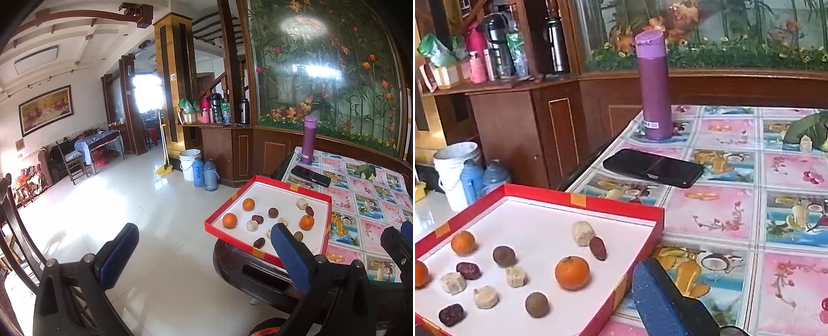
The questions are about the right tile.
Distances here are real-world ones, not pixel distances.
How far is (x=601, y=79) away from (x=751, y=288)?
146.0 centimetres

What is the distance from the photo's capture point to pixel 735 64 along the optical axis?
151.6 centimetres

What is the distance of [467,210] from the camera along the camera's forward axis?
471 millimetres

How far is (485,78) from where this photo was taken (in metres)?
1.91

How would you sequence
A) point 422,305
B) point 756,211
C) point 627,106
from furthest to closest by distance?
point 627,106 → point 756,211 → point 422,305

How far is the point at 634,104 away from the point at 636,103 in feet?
0.05

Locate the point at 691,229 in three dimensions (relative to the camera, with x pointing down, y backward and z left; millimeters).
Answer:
(80, -466, -95)

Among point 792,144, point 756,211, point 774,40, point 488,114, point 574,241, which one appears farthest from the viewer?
point 488,114

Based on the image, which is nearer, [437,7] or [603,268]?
[603,268]

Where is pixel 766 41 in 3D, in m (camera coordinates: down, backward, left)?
(-0.540, -1.452, -0.682)

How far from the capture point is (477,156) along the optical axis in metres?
2.00

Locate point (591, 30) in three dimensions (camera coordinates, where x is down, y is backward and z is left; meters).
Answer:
(-0.681, -1.702, 0.127)

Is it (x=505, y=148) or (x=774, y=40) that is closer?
(x=774, y=40)

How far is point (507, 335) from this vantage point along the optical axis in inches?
11.59

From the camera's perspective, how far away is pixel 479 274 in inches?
14.46

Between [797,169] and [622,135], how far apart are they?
14.79 inches

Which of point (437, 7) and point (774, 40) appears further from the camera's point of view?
point (437, 7)

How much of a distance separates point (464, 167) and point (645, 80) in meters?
1.46

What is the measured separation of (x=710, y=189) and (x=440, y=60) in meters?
1.89

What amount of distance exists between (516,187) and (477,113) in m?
1.51

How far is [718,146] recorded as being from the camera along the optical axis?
27.91 inches

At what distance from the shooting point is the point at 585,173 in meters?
0.62

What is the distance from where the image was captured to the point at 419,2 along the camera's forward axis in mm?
1828
